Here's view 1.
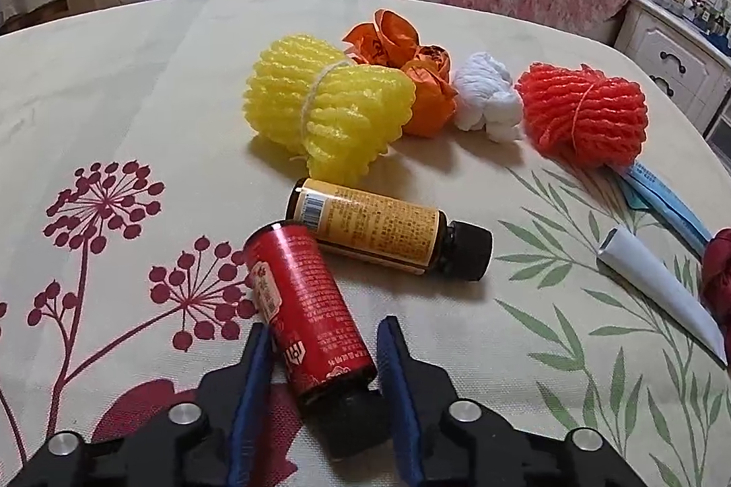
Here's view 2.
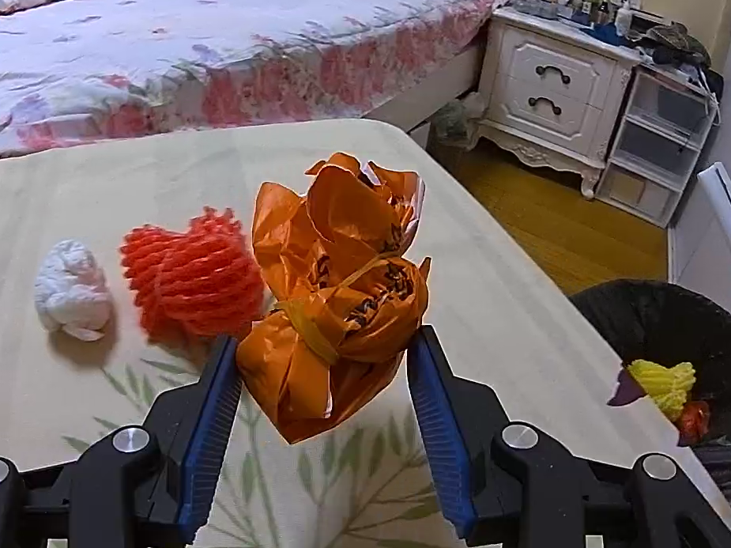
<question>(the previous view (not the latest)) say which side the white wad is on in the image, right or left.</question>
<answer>right</answer>
